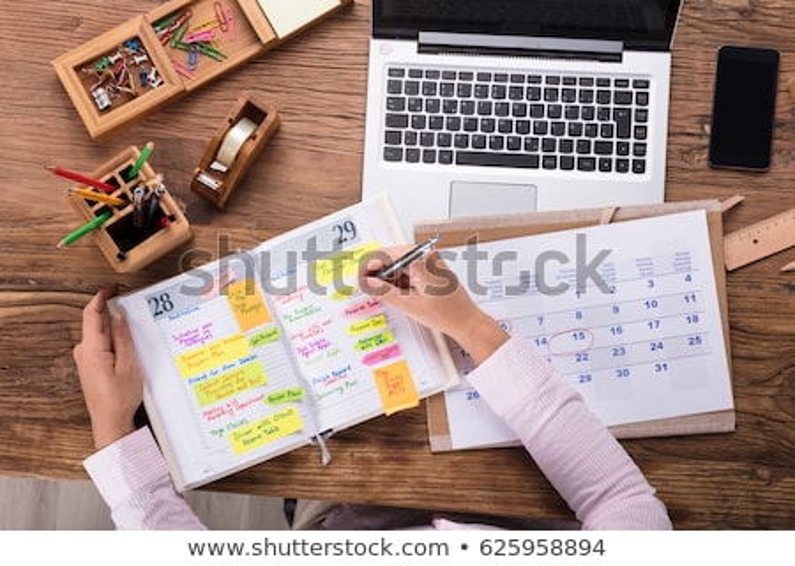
Am I right that the black smartphone near (x=744, y=108) is wider than 0.09 feet? Answer yes or no. yes
How wide must the gripper open to fit around the calendar page near (x=603, y=321), in feet? Reply in plain English. Just about 0.9 feet.
Could you tell me how long the black smartphone near (x=744, y=108) is in the real world, in feet? Reply in plain English. It's 0.4 feet long.
Would you mind estimating how wide the wooden box near (x=124, y=221) is, in feet? Reply in plain English. 0.3 feet
Estimate the camera's range to the laptop keyboard near (x=518, y=121). Report lengths in feet. Reply in plain English. It's 4.9 feet away.
Please estimate the real-world length of the laptop keyboard near (x=518, y=121), taking its longest visible dimension. Report lengths in feet. Reply in plain English. I'd put the laptop keyboard near (x=518, y=121) at 0.9 feet.
